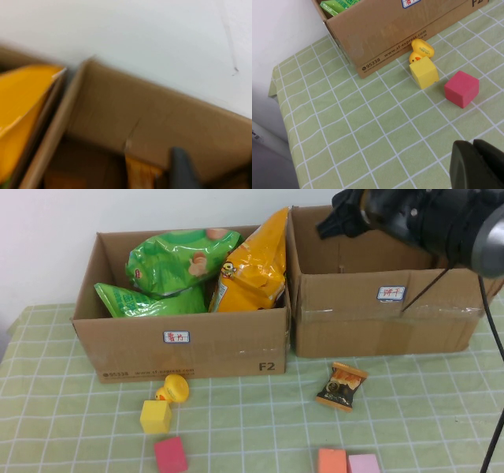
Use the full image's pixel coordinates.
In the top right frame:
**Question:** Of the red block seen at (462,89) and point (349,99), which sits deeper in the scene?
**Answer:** Point (349,99) lies farther out.

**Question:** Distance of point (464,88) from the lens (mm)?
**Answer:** Point (464,88) sits about 372 millimeters away.

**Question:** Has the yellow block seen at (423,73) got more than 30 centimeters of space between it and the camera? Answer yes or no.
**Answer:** yes

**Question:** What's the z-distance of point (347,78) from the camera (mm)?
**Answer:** It's 516 millimeters away.

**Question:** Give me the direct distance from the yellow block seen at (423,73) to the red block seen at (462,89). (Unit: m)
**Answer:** Around 0.072 meters.

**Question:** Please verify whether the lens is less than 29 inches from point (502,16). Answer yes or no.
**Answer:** yes

